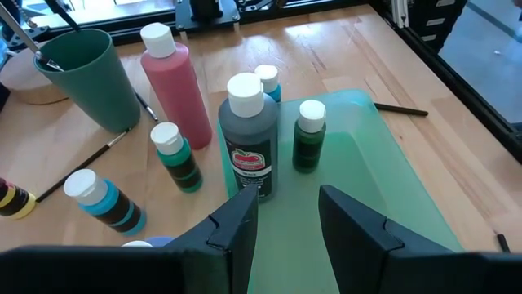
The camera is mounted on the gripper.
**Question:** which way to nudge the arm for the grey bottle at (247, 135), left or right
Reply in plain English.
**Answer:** In the photo, the grey bottle at (247, 135) is found to the left of the gripper.

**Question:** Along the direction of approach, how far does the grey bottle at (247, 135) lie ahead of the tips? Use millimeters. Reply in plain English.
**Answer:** To be level with the grey bottle at (247, 135), the gripper must still advance 103 millimeters.

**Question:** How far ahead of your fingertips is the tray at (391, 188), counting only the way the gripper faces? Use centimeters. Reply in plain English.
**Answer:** The tray at (391, 188) lies ahead of the gripper tips, along the gripper axis, by 18.7 centimeters.

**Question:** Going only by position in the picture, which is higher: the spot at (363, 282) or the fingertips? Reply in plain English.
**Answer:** The fingertips are higher in the picture.

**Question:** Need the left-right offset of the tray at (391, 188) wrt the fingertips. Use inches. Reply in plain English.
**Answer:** Lining my fingers up with the tray at (391, 188) takes a sideways move of 5.7 inches right.

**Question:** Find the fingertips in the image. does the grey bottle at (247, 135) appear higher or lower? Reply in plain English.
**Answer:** In the image, the grey bottle at (247, 135) appears higher than the fingertips.

